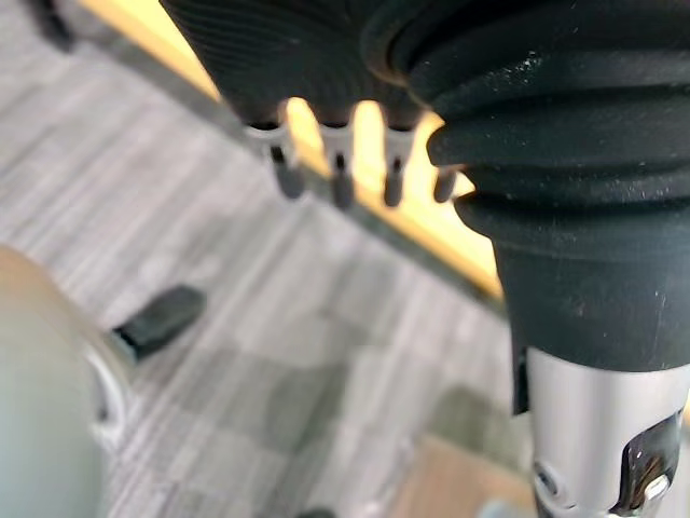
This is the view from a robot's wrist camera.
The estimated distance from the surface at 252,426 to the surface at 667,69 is 0.554 meters.
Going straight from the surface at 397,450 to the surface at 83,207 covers 0.622 meters.
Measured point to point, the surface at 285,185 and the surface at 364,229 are 0.466 meters apart.
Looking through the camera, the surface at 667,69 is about 0.042 meters away.
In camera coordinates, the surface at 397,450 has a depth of 0.556 meters.
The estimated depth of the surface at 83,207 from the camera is 0.473 meters.
